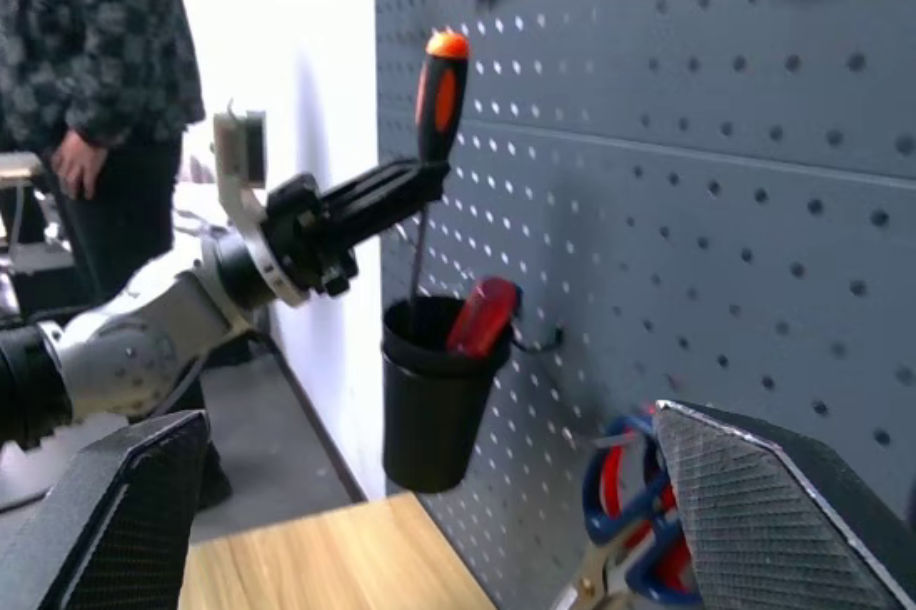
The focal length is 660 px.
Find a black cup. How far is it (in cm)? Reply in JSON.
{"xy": [412, 454], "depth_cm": 42.7}
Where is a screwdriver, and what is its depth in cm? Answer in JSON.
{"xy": [442, 79], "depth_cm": 35.1}
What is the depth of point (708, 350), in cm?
30.3
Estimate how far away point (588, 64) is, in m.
0.34
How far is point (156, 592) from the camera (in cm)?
7.8
